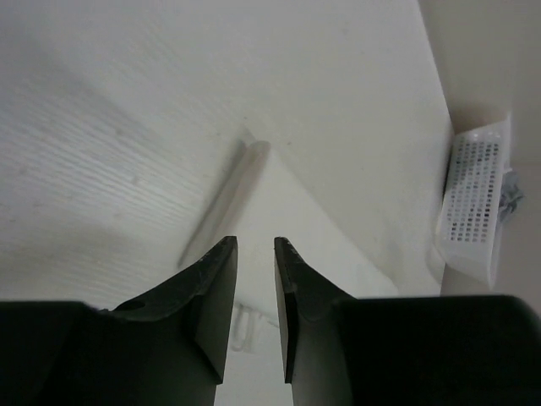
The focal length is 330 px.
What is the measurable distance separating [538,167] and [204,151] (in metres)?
0.97

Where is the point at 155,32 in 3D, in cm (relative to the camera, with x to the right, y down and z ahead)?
(-5.9, -9.5, 17.6)

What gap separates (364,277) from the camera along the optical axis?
1.375 ft

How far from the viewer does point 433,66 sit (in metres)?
0.59

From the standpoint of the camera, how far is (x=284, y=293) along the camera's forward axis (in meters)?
0.09

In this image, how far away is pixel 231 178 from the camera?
0.749ft

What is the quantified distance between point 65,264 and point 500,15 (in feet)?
2.20

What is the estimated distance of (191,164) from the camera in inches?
7.97

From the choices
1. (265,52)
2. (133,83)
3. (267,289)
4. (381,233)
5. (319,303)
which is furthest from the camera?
(381,233)

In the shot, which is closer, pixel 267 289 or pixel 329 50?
pixel 267 289

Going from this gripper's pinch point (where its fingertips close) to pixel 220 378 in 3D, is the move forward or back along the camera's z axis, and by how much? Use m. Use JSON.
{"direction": "back", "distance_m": 0.038}

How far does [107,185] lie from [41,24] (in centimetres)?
7.3

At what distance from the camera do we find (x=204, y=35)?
0.660ft

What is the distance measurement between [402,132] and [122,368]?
517 mm

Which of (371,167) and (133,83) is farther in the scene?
(371,167)

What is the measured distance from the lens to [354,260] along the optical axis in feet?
1.28

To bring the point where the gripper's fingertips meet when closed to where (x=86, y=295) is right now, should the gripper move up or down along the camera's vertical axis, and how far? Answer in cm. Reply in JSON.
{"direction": "down", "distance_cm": 2.6}

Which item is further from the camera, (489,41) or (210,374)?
(489,41)

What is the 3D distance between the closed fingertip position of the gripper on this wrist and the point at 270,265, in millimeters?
124

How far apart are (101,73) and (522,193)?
1.00 meters

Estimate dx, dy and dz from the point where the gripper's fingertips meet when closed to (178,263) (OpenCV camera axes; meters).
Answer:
(-0.047, 0.017, 0.051)

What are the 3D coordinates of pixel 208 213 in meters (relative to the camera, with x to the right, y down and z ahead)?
(-0.036, 0.004, 0.216)

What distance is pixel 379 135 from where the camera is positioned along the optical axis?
424 mm

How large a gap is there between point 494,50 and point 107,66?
665 mm

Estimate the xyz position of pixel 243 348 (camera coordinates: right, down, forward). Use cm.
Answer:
(-1.6, 10.8, 25.2)

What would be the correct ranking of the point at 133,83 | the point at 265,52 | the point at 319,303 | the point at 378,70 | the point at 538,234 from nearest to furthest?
1. the point at 319,303
2. the point at 133,83
3. the point at 265,52
4. the point at 378,70
5. the point at 538,234

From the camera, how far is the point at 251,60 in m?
0.23
